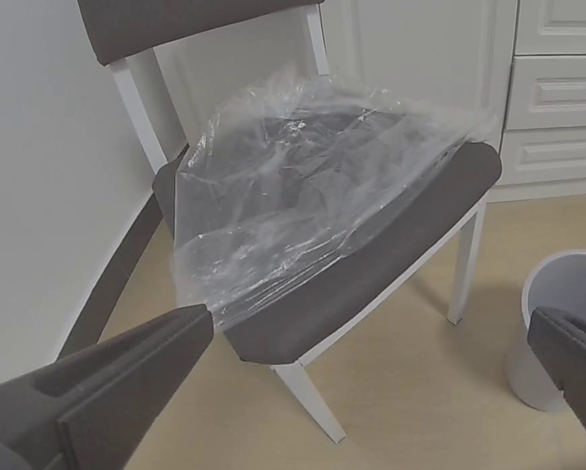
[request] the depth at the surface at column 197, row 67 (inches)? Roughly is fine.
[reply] around 28 in
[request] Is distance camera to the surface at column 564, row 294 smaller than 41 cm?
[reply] no
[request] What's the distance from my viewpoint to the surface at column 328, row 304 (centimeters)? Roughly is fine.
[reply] around 31 cm
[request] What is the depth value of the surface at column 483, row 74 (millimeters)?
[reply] around 602 mm
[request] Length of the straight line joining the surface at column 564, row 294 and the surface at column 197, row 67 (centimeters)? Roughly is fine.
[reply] around 88 cm
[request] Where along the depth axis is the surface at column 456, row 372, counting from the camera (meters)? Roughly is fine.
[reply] around 0.64 m
